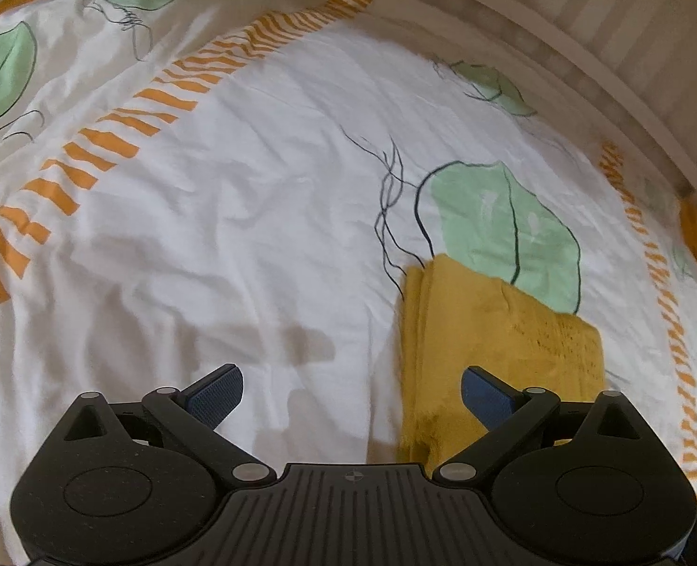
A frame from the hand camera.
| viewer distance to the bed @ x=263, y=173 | 272 millimetres |
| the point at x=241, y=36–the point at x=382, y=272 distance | 420 millimetres |
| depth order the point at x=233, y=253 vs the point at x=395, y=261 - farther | the point at x=395, y=261 |
